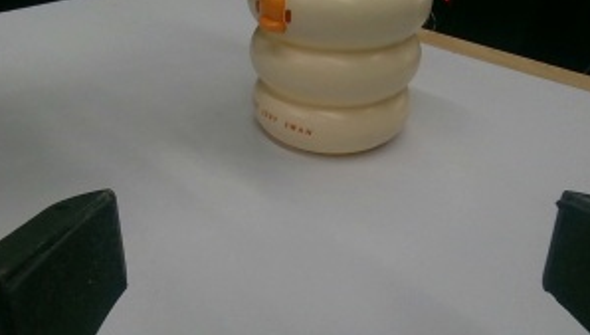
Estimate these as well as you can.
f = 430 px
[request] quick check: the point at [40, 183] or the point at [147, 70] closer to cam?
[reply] Of the point at [40, 183] and the point at [147, 70], the camera is closer to the point at [40, 183].
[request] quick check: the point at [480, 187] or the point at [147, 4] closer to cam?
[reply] Of the point at [480, 187] and the point at [147, 4], the camera is closer to the point at [480, 187].
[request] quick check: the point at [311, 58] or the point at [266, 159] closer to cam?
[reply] Of the point at [311, 58] and the point at [266, 159], the camera is closer to the point at [311, 58].
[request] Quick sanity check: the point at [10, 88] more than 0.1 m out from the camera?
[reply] yes
